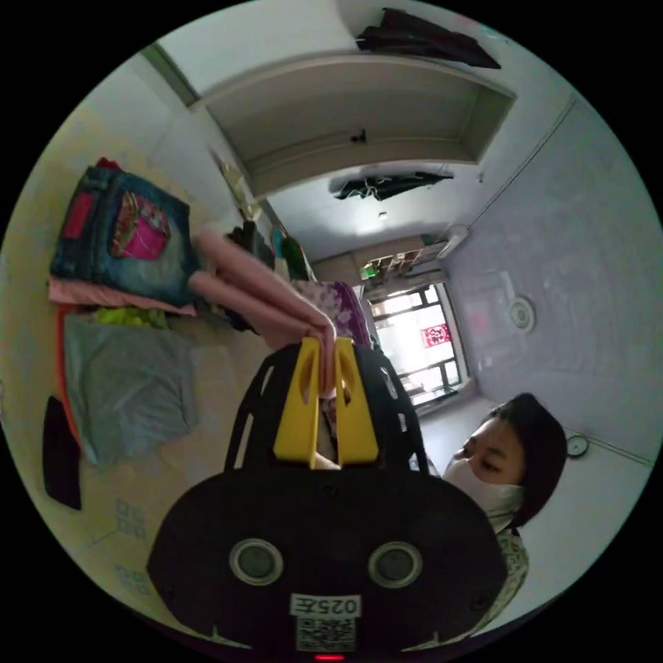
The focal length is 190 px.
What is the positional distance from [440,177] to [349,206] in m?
1.054

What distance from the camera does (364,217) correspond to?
6.952 feet

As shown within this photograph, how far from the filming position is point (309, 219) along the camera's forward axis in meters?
1.982

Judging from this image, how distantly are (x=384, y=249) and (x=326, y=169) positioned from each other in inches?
67.09

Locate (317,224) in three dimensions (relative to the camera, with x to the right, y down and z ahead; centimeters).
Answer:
(-22.5, -135.5, 210.2)

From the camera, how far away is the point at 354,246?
2.781 metres

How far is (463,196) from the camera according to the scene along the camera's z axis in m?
1.756

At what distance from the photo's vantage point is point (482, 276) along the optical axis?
8.710 ft

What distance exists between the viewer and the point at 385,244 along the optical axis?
9.127ft

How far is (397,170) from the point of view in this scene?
4.494 feet

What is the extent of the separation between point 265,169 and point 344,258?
1.788 metres

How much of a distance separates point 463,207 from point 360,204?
156.9 cm

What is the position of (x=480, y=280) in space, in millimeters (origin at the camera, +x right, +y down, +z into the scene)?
(2508, -996, 2727)

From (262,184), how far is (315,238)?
1.070 metres

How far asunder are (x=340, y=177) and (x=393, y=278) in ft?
8.129

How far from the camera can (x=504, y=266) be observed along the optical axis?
6.878 ft

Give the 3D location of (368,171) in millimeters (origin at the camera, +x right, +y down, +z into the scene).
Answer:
(297, -1516, 1372)

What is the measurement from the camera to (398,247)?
9.057ft
